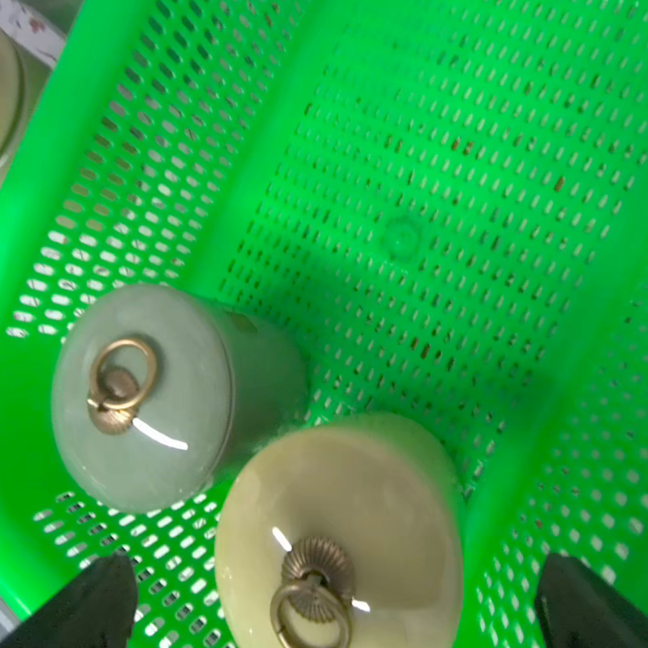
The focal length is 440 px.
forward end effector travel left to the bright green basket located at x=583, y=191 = 6 inches
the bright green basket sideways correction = right: 5 inches
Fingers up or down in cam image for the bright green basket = up
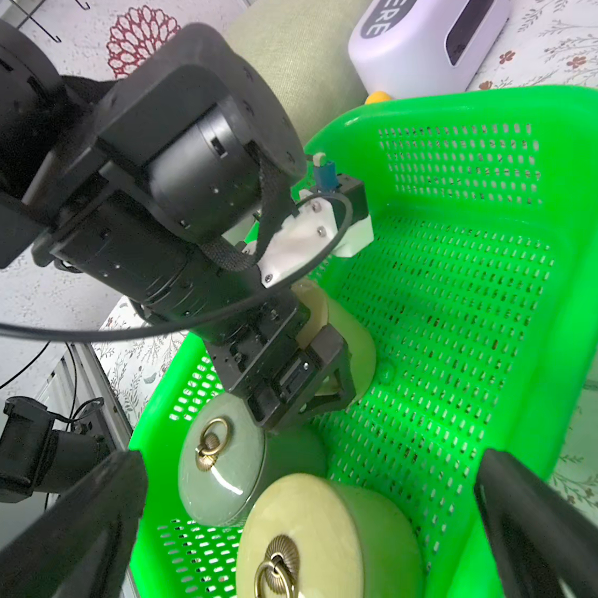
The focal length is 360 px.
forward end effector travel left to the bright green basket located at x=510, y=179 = 8 inches
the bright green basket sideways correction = right: 6 inches
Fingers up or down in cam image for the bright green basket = up
